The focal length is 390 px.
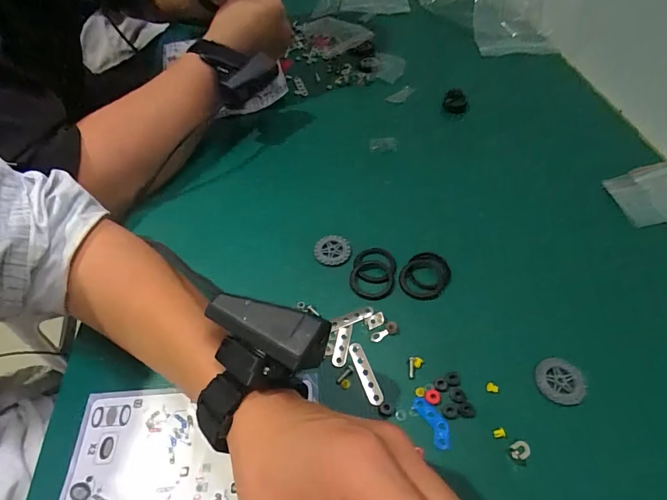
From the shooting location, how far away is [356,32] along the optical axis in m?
0.596

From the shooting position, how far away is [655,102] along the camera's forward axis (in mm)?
632

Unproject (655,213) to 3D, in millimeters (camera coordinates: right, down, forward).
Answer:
(319, -36, 387)

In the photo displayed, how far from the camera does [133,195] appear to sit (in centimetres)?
40.7

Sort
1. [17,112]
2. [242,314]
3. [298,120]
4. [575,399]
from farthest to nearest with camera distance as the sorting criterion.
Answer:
[298,120], [17,112], [575,399], [242,314]

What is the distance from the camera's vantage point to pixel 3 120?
1.105 ft

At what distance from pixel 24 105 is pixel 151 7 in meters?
0.450

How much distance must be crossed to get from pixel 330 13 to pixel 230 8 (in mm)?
275

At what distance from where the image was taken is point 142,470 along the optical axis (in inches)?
10.29

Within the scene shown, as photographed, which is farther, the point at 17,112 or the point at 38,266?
the point at 17,112

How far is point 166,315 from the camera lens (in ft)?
0.838

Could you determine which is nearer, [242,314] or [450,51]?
[242,314]

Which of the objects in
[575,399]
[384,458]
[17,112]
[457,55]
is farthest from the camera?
[457,55]

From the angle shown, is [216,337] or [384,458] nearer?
[384,458]

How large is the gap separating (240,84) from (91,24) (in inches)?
30.53

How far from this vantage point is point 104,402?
0.286 m

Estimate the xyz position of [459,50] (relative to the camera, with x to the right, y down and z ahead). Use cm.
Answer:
(18.6, -29.5, 57.9)

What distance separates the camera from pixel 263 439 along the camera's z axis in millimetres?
192

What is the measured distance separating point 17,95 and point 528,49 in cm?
66.7

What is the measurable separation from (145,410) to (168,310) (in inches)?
3.37

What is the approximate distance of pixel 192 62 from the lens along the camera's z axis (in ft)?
1.365

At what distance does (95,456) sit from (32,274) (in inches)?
5.18

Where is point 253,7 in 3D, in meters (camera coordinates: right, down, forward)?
(-0.089, -0.270, 0.435)
